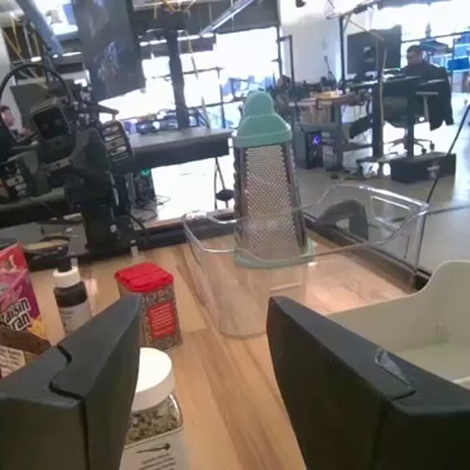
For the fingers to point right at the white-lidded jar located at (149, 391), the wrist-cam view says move down.
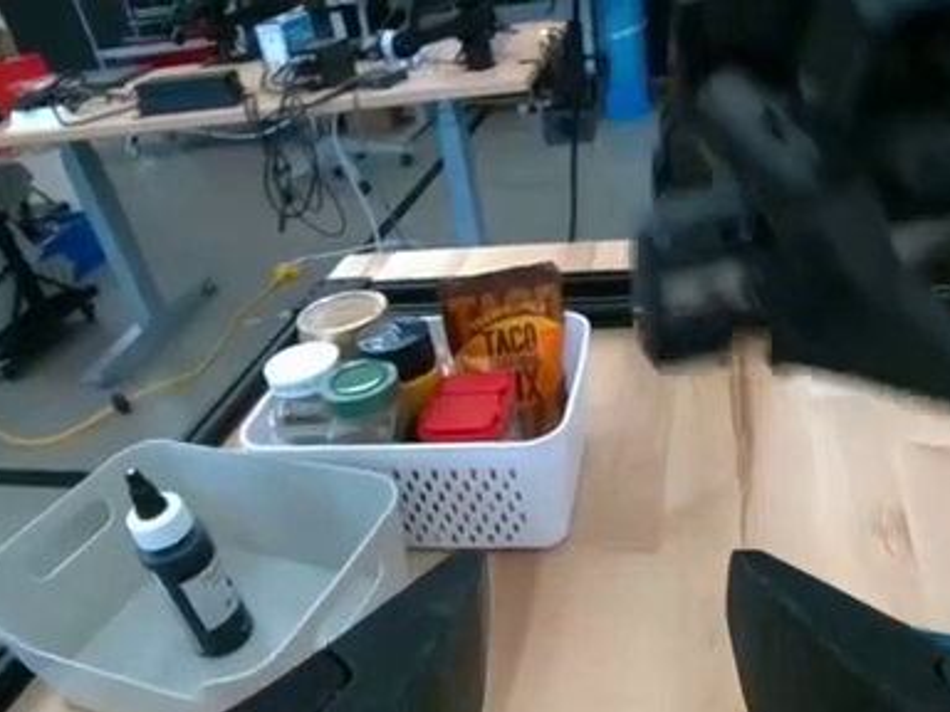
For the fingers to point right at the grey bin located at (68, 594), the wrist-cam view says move down.
